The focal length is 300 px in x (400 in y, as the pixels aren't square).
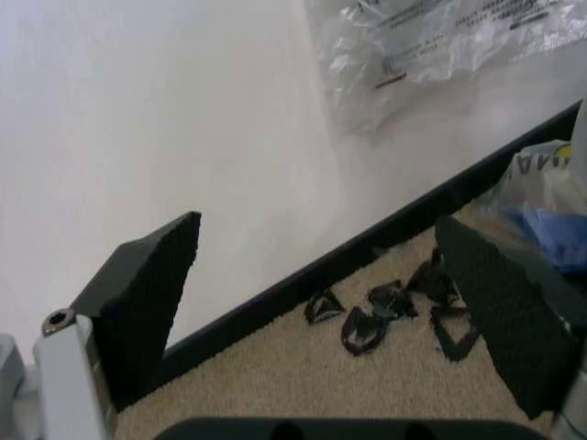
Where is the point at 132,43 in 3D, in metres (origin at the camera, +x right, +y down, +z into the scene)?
(-0.187, -0.155, 0.346)

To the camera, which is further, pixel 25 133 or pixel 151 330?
pixel 25 133

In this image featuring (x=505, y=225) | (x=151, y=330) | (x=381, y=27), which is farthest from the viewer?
(x=505, y=225)

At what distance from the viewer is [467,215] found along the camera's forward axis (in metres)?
0.520

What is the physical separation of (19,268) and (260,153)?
355 millimetres

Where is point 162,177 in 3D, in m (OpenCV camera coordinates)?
(-0.177, -0.044, 0.407)

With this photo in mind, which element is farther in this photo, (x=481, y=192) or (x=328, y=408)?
(x=481, y=192)

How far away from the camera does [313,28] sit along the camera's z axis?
13.74 inches

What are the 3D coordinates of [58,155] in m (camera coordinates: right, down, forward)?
(-0.294, -0.061, 0.370)

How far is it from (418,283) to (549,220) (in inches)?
7.23

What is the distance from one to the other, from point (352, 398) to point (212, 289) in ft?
0.817

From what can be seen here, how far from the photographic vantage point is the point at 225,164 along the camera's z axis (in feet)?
1.377

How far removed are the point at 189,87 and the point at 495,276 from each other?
1.220 feet

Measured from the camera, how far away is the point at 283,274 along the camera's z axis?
508 mm

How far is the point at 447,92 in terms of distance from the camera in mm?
461

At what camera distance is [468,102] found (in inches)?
18.66

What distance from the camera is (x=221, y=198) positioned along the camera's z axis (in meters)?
0.436

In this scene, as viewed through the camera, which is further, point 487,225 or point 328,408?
point 487,225

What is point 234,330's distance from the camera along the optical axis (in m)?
0.518

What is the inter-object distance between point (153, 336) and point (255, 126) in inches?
13.60

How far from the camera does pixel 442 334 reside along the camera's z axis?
405 millimetres

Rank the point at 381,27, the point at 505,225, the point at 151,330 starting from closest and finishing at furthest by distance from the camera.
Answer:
the point at 151,330 < the point at 381,27 < the point at 505,225

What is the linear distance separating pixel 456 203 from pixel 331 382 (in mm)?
322
